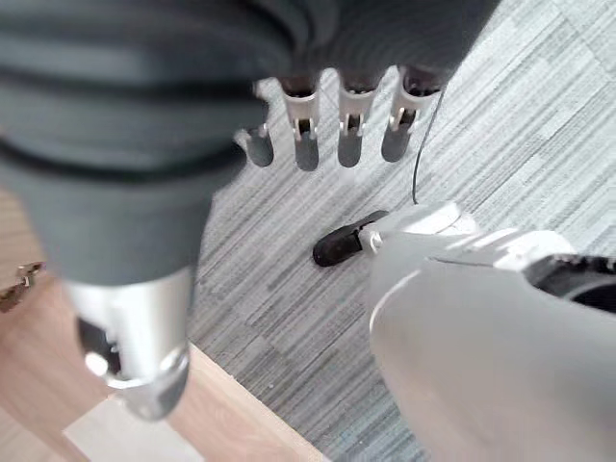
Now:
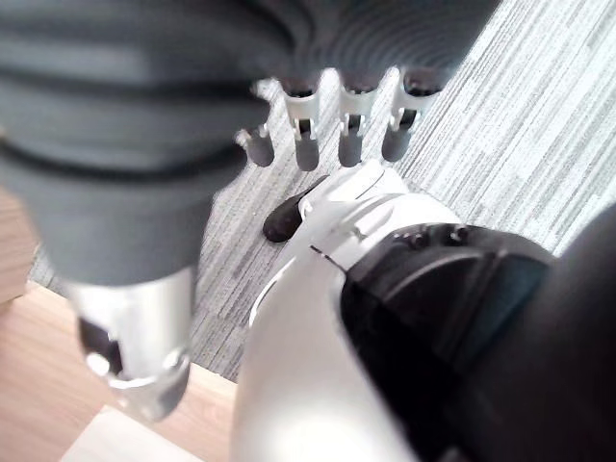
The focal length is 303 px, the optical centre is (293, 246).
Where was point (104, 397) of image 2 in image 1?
hidden
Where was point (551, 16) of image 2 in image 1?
out of view
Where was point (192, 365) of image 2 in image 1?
[212, 364]
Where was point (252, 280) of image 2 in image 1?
[285, 296]
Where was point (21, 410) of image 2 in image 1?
[50, 372]
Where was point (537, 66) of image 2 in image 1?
[602, 153]
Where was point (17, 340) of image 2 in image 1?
[63, 307]
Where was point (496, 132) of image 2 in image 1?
[549, 207]
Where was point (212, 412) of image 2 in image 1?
[221, 413]
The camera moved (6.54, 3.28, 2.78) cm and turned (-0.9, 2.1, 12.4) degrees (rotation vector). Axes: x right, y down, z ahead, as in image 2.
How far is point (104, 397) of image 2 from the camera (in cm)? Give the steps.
In image 1: hidden, so can't triangulate
Depth ≈ 56.4 cm
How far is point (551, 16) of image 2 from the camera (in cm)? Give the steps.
In image 1: out of view, so can't triangulate
Depth ≈ 60.4 cm
